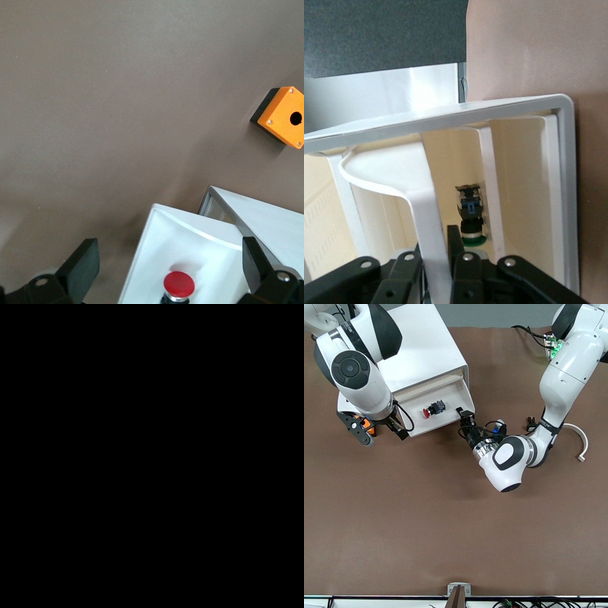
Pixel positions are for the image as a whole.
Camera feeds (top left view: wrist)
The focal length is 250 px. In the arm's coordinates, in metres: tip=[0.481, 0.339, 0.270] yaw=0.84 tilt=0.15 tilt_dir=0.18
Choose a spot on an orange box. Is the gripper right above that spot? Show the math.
Orange box: pixel (287, 115)
Where the gripper would land: (159, 155)
Error right in the picture ~ 0.202 m
Error up in the picture ~ 0.068 m
Picture right, in the arm's axes = (cos(yaw), sin(yaw)) = (cos(0.84), sin(0.84)) = (0.667, 0.745)
Picture up, in the arm's axes = (-sin(yaw), cos(yaw)) = (-0.745, 0.667)
Move = error right * picture right + error up * picture up = 0.202 * (0.667, 0.745) + 0.068 * (-0.745, 0.667) = (0.084, 0.196) m
Goal = tip + move = (0.481, 0.339) + (0.084, 0.196) = (0.565, 0.535) m
Length of the move = sqrt(0.084**2 + 0.196**2) = 0.213 m
Lined up (within 0.02 m)? 0.213 >= 0.02, so no
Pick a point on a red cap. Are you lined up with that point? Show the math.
Red cap: pixel (179, 284)
Where the gripper would land: (159, 155)
Error right in the picture ~ 0.016 m
Error up in the picture ~ -0.124 m
Picture right, in the arm's axes = (cos(yaw), sin(yaw)) = (cos(0.84), sin(0.84)) = (0.667, 0.745)
Picture up, in the arm's axes = (-sin(yaw), cos(yaw)) = (-0.745, 0.667)
Move = error right * picture right + error up * picture up = 0.016 * (0.667, 0.745) + (-0.124) * (-0.745, 0.667) = (0.103, -0.071) m
Goal = tip + move = (0.481, 0.339) + (0.103, -0.071) = (0.584, 0.268) m
Length of the move = sqrt(0.103**2 + (-0.071)**2) = 0.125 m
Lined up (within 0.02 m)? 0.125 >= 0.02, so no
